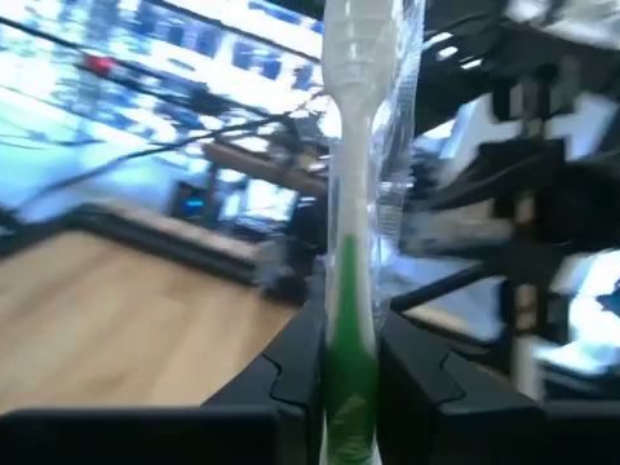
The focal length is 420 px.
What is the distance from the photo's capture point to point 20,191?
9.043 ft

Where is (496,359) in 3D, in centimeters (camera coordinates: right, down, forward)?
(30.8, 21.0, 68.8)

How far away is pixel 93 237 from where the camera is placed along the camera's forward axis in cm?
64.8

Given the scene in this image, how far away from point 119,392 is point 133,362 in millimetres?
45

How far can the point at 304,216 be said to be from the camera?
640 mm

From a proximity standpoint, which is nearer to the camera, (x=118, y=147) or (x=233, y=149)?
(x=233, y=149)

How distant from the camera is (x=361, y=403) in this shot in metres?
0.08

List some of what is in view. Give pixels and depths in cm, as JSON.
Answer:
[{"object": "wrapped green toothbrush", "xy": [350, 258], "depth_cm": 8.5}]

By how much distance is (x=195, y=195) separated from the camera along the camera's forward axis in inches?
95.92

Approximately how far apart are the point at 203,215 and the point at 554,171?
179.5 cm

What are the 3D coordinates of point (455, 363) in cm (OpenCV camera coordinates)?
(2.5, 2.2, 7.1)

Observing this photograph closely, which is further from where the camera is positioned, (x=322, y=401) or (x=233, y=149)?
(x=233, y=149)

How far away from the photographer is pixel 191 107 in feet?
14.06

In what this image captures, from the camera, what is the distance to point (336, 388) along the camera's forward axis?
0.08 m

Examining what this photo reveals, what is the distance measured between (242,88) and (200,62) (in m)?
0.49

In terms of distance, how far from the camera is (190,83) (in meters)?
4.27

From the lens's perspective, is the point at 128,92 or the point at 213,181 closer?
the point at 213,181

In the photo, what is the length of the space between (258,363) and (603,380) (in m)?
0.89
